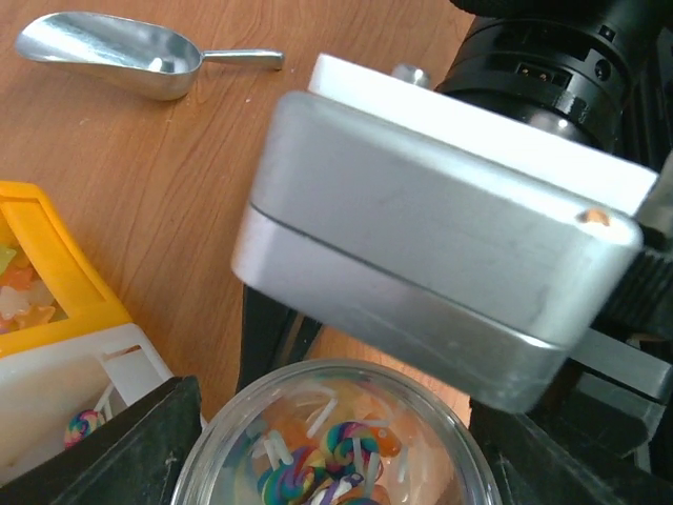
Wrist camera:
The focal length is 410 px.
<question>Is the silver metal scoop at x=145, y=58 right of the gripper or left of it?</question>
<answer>To reach the silver metal scoop at x=145, y=58, the hand has to go left.</answer>
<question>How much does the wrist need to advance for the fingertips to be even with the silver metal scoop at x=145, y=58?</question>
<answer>The axial distance from the jaws to the silver metal scoop at x=145, y=58 is 271 millimetres.</answer>
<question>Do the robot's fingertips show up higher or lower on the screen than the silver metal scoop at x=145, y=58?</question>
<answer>In the photo, the robot's fingertips appear lower than the silver metal scoop at x=145, y=58.</answer>
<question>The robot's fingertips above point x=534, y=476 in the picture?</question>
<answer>Yes.</answer>
